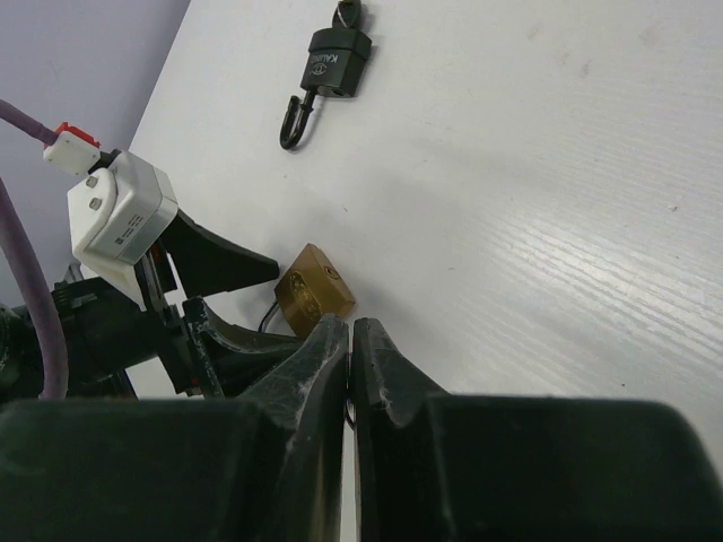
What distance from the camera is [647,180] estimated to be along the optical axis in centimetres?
21.3

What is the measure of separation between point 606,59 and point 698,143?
70 mm

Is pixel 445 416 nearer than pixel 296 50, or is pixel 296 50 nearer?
pixel 445 416

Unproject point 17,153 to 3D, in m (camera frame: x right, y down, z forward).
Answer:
(-0.491, -0.165, 0.631)

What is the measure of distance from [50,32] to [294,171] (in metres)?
0.474

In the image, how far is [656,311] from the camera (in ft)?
0.653

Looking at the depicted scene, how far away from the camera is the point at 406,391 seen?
8.1cm

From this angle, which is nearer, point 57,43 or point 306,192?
point 306,192

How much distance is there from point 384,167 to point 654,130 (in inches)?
6.63

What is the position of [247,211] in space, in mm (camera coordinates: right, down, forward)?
(-108, -54, 431)

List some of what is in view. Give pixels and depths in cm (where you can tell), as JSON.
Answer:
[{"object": "brass padlock", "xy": [314, 291], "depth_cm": 32.3}, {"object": "small ring", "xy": [347, 414]}]

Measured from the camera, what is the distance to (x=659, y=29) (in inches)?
8.83

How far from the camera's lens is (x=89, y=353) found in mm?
252

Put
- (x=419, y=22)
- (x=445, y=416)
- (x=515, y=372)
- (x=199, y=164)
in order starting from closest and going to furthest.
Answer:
(x=445, y=416) → (x=515, y=372) → (x=419, y=22) → (x=199, y=164)

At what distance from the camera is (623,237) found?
214 mm

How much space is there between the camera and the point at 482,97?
284 mm

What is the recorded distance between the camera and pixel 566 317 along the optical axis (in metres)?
0.223

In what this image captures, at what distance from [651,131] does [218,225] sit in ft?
1.248
